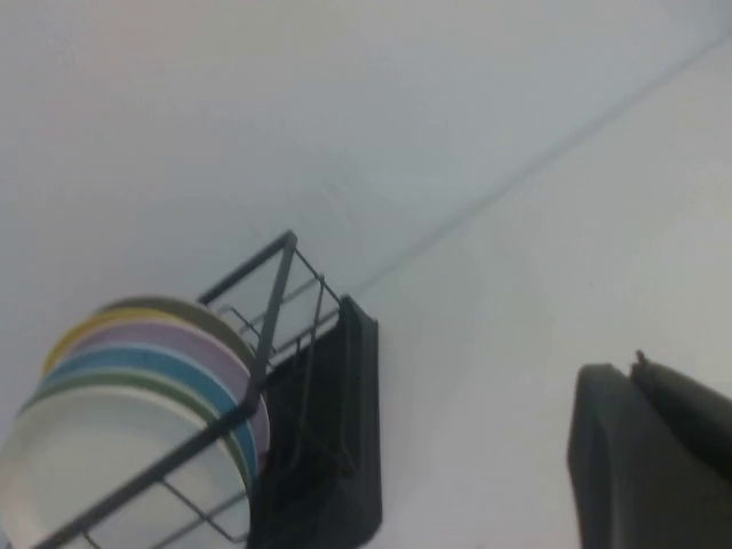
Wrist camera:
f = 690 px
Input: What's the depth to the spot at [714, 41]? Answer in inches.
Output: 26.7 in
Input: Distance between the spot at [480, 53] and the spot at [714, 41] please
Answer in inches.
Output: 9.1 in
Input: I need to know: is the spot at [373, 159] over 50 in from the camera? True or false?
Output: false
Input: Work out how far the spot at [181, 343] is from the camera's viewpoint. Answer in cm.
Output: 53.1 cm
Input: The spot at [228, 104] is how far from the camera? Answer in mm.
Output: 663 mm
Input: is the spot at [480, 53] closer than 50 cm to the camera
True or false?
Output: false
